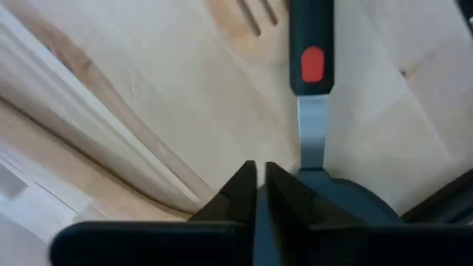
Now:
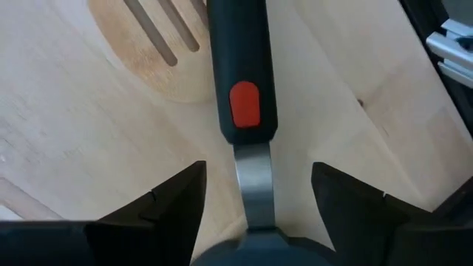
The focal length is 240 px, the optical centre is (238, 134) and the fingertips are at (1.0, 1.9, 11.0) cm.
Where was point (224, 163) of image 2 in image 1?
[286, 115]
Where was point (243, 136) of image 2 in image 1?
[307, 88]
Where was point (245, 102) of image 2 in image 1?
[313, 62]
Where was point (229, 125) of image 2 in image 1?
[297, 80]
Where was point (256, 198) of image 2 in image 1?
[311, 142]
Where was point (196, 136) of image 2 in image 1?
[267, 92]
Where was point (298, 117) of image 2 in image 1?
[350, 83]
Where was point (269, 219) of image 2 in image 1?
[318, 162]
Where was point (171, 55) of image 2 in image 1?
[256, 29]
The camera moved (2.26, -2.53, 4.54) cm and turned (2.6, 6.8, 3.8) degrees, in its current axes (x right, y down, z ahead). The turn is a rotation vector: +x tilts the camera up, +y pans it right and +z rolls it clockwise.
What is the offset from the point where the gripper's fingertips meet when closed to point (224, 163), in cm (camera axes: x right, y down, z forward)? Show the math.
Same point in image 1: (286, 115)
Lens distortion: small
With the camera's turn undone = (286, 115) rotated by (-2.6, -6.8, -3.8) degrees = (256, 124)
Shift in y = 124 − 163 = -39 px
Pixels from centre = 124 − 134 = -10 px
Depth = (focal length × move down − pixels from centre × move ahead) / shift = (240 × (-2.53) − (-10) × 4.54) / (-39) = (-607.2 − (-45.4)) / (-39) = -561.8 / (-39) = 14.4 cm
Right of the camera = (x − centre x) × depth / focal length = (224 − 238) × 14.4 / 240 = -0.8 cm
Down from the camera = (y − centre y) × depth / focal length = (163 − 134) × 14.4 / 240 = 1.7 cm
Offset = (right, down, depth) − fingertips = (-0.8, 1.7, 14.4) − (1.0, 1.9, 11.0) = (-1.8, -0.2, 3.4) cm
Would the fingertips close on that exact spot? no
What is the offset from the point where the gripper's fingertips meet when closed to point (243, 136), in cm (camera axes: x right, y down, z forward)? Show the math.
Same point in image 1: (307, 88)
Lens distortion: small
With the camera's turn undone = (307, 88) rotated by (-2.6, -6.8, -3.8) degrees = (274, 97)
Shift in y = 97 − 136 = -39 px
Pixels from centre = 97 − 134 = -37 px
Depth = (focal length × move down − pixels from centre × move ahead) / shift = (240 × (-2.53) − (-37) × 4.54) / (-39) = (-607.2 − (-167.98)) / (-39) = -439.22 / (-39) = 11.3 cm
Right of the camera = (x − centre x) × depth / focal length = (243 − 238) × 11.3 / 240 = 0.2 cm
Down from the camera = (y − centre y) × depth / focal length = (136 − 134) × 11.3 / 240 = 0.1 cm
Offset = (right, down, depth) − fingertips = (0.2, 0.1, 11.3) − (1.0, 1.9, 11.0) = (-0.8, -1.8, 0.3) cm
Would the fingertips close on that exact spot? maybe
